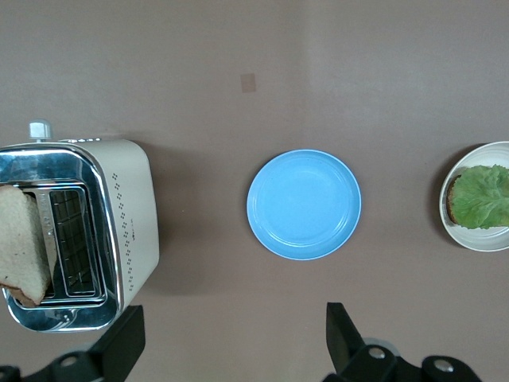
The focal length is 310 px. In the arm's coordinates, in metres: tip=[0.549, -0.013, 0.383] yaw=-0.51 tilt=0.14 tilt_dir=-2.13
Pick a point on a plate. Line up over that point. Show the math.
Plate: at (305, 194)
Where the gripper would land: (252, 179)
Error right in the image ≈ 0.093 m
Error up in the image ≈ -0.026 m
Image right, in the arm's axes = (cos(yaw), sin(yaw)) = (cos(-0.51), sin(-0.51)) = (0.873, -0.488)
Image up, in the arm's axes = (-sin(yaw), cos(yaw)) = (0.488, 0.873)
Move = error right * image right + error up * image up = 0.093 * (0.873, -0.488) + (-0.026) * (0.488, 0.873) = (0.069, -0.068) m
New position = tip + move = (0.549, -0.013) + (0.069, -0.068) = (0.618, -0.081) m
Length of the move = sqrt(0.069^2 + (-0.068)^2) = 0.097 m
Lined up before moving (within 0.02 m)? 0.097 >= 0.02, so no
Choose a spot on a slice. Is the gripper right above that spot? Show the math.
Slice: at (25, 276)
Where the gripper would land: (252, 179)
Error right in the image ≈ -0.269 m
Error up in the image ≈ -0.076 m
Image right, in the arm's axes = (cos(yaw), sin(yaw)) = (cos(-0.51), sin(-0.51)) = (0.873, -0.488)
Image up, in the arm's axes = (-sin(yaw), cos(yaw)) = (0.488, 0.873)
Move = error right * image right + error up * image up = -0.269 * (0.873, -0.488) + (-0.076) * (0.488, 0.873) = (-0.272, 0.065) m
New position = tip + move = (0.549, -0.013) + (-0.272, 0.065) = (0.277, 0.052) m
Length of the move = sqrt((-0.272)^2 + 0.065^2) = 0.280 m
Lined up (within 0.02 m)? 0.280 >= 0.02, so no
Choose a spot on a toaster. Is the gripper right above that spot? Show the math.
Toaster: at (91, 187)
Where the gripper would land: (252, 179)
Error right in the image ≈ -0.188 m
Error up in the image ≈ 0.028 m, after correcting for the viewing angle (in raw pixels, the point is below the landing spot)
Image right, in the arm's axes = (cos(yaw), sin(yaw)) = (cos(-0.51), sin(-0.51)) = (0.873, -0.488)
Image up, in the arm's axes = (-sin(yaw), cos(yaw)) = (0.488, 0.873)
Move = error right * image right + error up * image up = -0.188 * (0.873, -0.488) + 0.028 * (0.488, 0.873) = (-0.150, 0.116) m
New position = tip + move = (0.549, -0.013) + (-0.150, 0.116) = (0.399, 0.103) m
Length of the move = sqrt((-0.150)^2 + 0.116^2) = 0.190 m
Lined up (within 0.02 m)? 0.190 >= 0.02, so no
